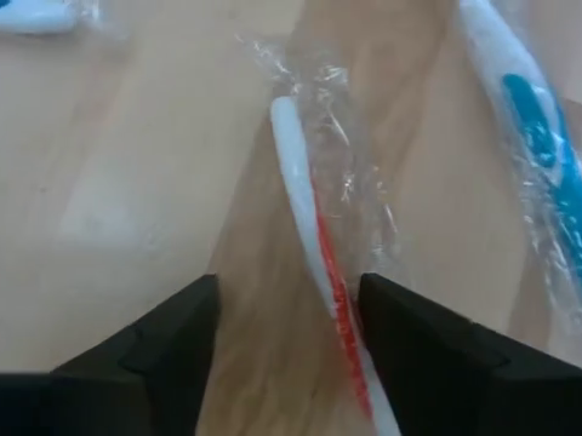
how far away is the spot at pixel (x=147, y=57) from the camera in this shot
The spot at pixel (x=147, y=57) sits about 9.4 cm away.
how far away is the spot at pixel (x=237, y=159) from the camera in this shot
The spot at pixel (x=237, y=159) sits about 9.1 cm away.
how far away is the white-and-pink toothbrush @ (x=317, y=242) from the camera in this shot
The white-and-pink toothbrush @ (x=317, y=242) sits about 9.1 cm away.
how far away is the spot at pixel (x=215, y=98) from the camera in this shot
The spot at pixel (x=215, y=98) sits about 9.2 cm away.
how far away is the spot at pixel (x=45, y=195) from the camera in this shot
The spot at pixel (x=45, y=195) sits about 8.8 cm away.
